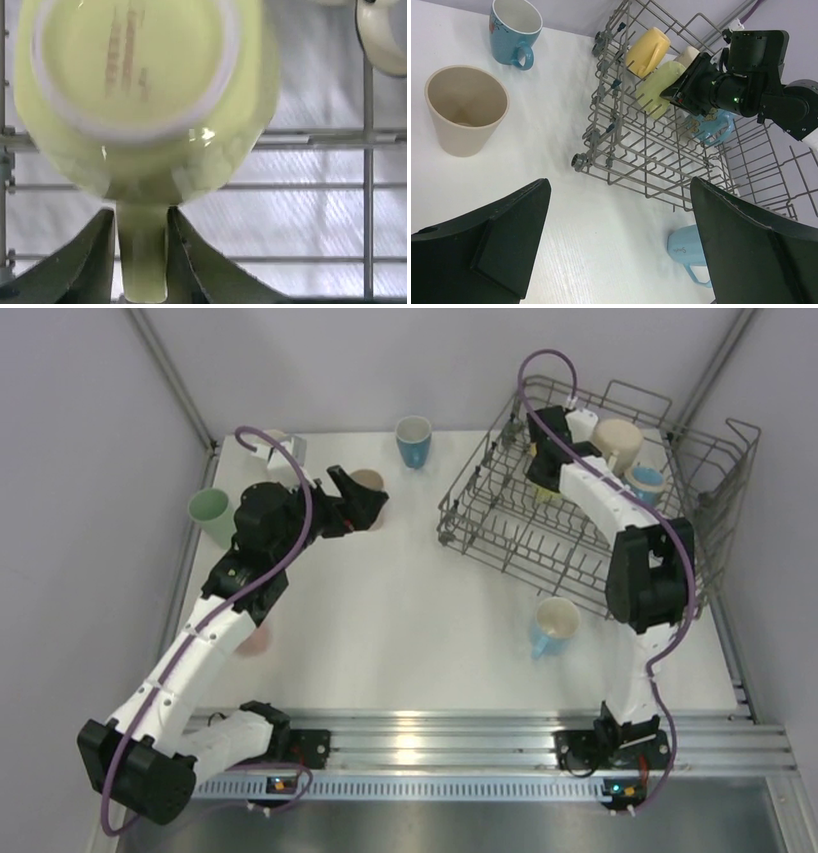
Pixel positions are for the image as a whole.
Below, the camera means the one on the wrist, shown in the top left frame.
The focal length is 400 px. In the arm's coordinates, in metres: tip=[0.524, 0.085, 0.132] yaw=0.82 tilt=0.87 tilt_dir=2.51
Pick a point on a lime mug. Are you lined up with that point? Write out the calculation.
Lime mug: pixel (144, 55)
Where the gripper would land if it went straight down: (138, 215)
Error right in the picture ≈ 0.009 m
Error up in the picture ≈ 0.046 m
Picture right, in the arm's axes = (cos(yaw), sin(yaw)) = (cos(0.82), sin(0.82)) = (0.682, 0.731)
Picture up, in the arm's axes = (-sin(yaw), cos(yaw)) = (-0.731, 0.682)
Move = error right * picture right + error up * picture up = 0.009 * (0.682, 0.731) + 0.046 * (-0.731, 0.682) = (-0.027, 0.038) m
Goal = tip + move = (0.524, 0.085) + (-0.027, 0.038) = (0.497, 0.123) m
Length of the move = sqrt((-0.027)^2 + 0.038^2) = 0.047 m
Lined up (within 0.02 m)? 0.047 >= 0.02, so no
